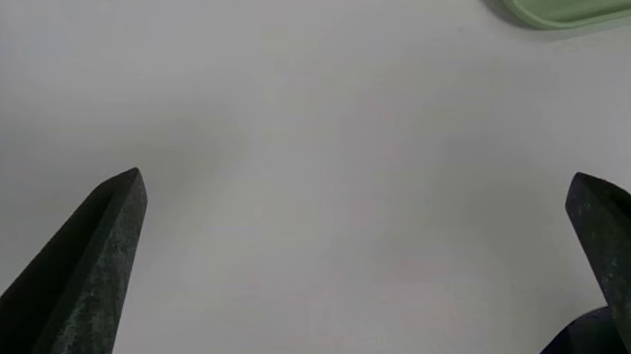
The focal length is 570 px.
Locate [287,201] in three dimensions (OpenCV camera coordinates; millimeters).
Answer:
(-14, 12, 277)

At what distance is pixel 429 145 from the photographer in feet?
0.925

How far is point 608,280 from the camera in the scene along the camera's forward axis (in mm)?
110

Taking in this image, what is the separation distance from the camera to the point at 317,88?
0.278 meters

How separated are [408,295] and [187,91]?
0.147 metres

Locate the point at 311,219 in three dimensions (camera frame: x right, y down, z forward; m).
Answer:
(-0.002, 0.021, 0.278)

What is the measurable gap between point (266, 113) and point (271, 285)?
8.3 centimetres

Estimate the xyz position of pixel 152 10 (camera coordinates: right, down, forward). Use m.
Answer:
(-0.077, -0.079, 0.273)

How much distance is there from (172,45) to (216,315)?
132 mm

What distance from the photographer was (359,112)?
0.280 metres

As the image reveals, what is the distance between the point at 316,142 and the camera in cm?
27.8

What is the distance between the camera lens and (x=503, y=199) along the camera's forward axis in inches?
11.20

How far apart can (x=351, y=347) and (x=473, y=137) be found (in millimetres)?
121

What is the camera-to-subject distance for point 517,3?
27.7cm

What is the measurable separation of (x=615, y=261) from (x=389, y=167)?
17.6cm

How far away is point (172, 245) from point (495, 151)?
0.165 m

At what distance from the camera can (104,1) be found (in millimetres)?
272

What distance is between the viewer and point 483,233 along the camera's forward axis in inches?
11.16
